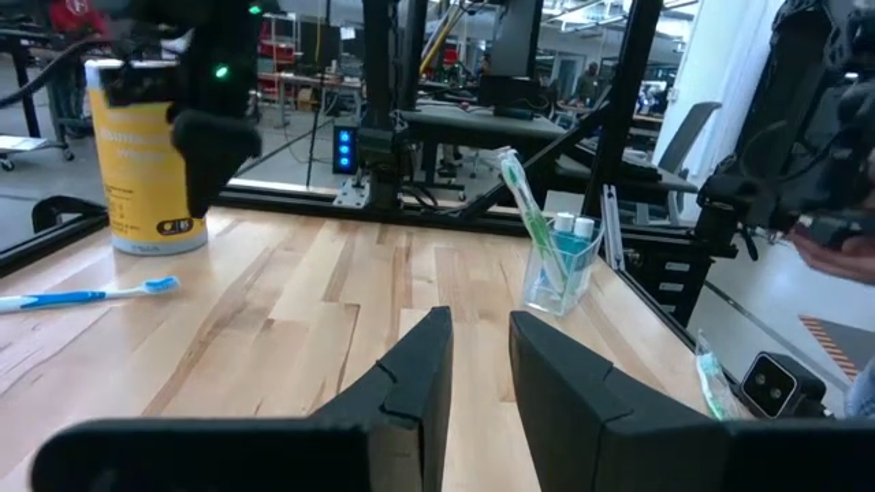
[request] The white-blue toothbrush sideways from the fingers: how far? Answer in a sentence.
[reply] My estimate is 14.2 in left.
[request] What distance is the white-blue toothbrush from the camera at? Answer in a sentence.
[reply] The white-blue toothbrush sits about 14.3 in away.
